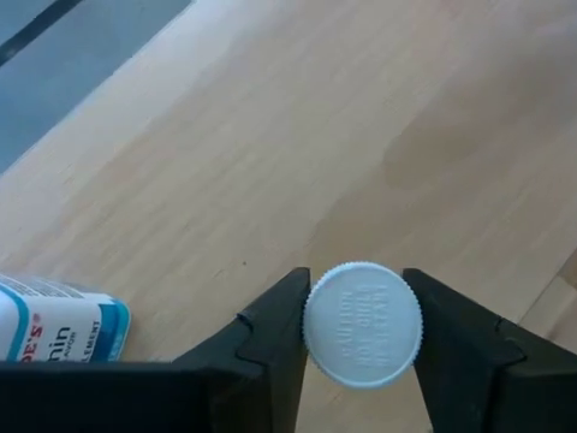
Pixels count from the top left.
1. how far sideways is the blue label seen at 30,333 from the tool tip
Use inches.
3.4 in left, roughly.
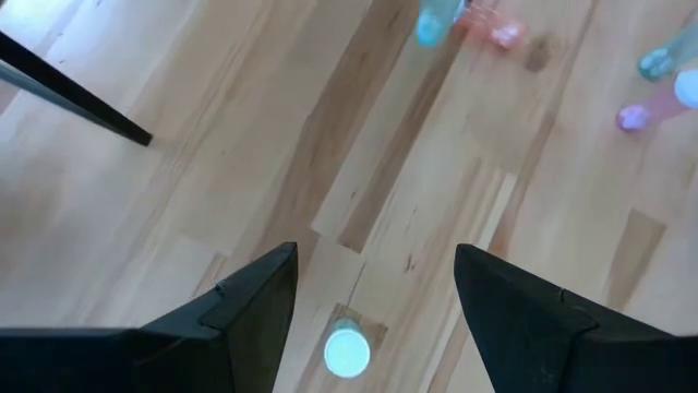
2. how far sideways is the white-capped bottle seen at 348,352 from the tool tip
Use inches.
0.5 in left, roughly.
